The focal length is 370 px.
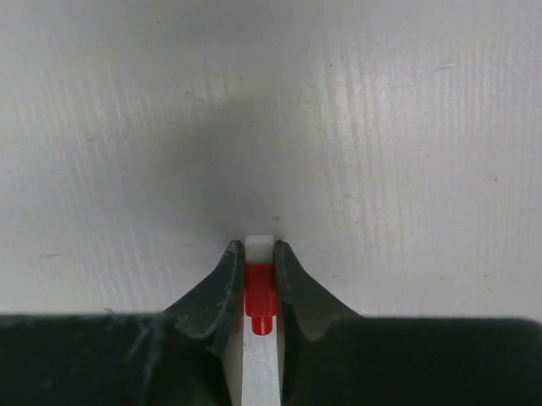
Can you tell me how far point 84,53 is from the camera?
0.433 feet

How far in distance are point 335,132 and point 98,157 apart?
9.2cm

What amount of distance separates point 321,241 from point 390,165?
0.135 ft

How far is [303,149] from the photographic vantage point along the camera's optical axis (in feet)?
0.472

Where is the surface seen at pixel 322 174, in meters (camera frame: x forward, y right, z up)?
(0.147, 0.020, 0.011)

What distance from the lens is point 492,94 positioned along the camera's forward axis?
0.452 ft

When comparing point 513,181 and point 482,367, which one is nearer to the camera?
point 482,367

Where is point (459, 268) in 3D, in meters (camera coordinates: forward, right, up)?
(0.160, 0.081, -0.028)

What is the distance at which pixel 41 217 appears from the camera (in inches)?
5.96

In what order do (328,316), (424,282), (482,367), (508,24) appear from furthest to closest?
(424,282) → (508,24) → (328,316) → (482,367)

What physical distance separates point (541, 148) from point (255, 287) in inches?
4.79

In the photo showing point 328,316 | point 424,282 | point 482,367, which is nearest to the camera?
point 482,367

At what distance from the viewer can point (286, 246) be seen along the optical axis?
137 mm

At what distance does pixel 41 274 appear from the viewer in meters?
0.160

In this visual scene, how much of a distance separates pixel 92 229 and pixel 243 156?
2.76 inches

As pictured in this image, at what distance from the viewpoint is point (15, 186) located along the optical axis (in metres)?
0.147

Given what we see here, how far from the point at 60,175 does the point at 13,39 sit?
0.051 m

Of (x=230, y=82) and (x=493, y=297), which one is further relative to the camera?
(x=493, y=297)

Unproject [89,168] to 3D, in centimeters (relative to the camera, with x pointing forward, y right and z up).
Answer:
(14.5, -7.1, 1.4)

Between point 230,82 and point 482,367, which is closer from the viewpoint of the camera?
point 482,367

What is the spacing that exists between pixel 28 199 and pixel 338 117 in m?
0.128

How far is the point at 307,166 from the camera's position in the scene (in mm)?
146

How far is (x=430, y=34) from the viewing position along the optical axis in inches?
5.17
